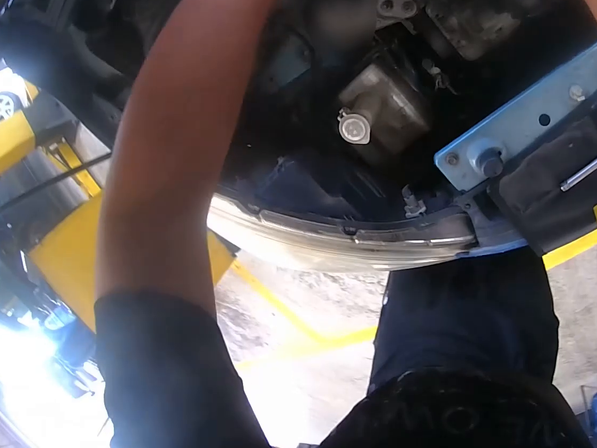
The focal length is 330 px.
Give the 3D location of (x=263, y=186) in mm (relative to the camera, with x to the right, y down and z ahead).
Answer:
(-49, -51, 448)

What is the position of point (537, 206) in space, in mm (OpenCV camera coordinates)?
(318, -19, 357)

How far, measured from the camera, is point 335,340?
2.174 m

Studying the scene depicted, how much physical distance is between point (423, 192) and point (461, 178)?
0.123 m

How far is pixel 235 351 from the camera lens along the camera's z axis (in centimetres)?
283.9

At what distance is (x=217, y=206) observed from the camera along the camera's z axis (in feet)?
1.453

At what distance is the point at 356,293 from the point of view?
70.96 inches

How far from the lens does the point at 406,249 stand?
1.556 ft

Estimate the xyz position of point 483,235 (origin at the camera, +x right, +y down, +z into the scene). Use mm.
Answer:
(267, 21, 426)

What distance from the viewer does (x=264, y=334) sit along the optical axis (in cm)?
243.4

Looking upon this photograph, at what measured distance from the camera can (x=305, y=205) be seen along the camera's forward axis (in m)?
0.438

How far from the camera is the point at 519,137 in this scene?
1.055 ft

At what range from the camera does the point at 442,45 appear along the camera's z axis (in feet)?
1.415
